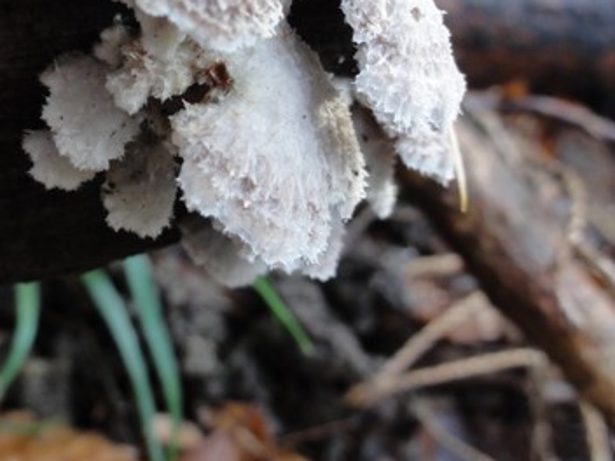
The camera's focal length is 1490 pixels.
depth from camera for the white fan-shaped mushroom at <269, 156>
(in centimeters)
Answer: 12.8 centimeters.
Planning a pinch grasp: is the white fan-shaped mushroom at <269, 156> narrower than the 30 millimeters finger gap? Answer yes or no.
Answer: Yes.
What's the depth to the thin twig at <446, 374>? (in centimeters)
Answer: 23.9 centimeters.
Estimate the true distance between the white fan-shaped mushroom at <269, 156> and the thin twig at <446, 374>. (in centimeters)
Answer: 12.1 centimeters.
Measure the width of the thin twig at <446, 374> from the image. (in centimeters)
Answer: 0.3 centimeters.
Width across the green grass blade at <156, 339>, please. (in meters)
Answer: 0.004 meters.
